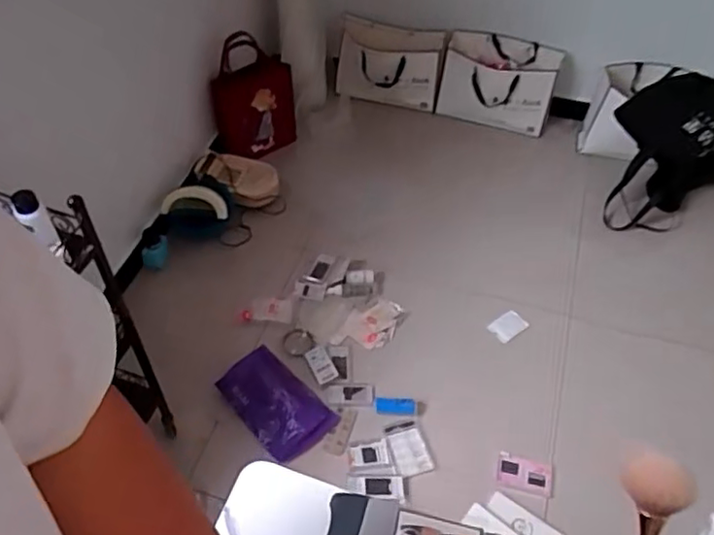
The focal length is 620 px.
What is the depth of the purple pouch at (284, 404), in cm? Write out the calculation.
Edge pixels: (233, 364), (315, 445)
Actual size ≈ 28.8 cm
Size in the image = √((315 - 233)² + (445 - 364)²) = 115 px
Depth = focal length · actual size / size in the image = 620 · 28.8 / 115 = 155.3 cm
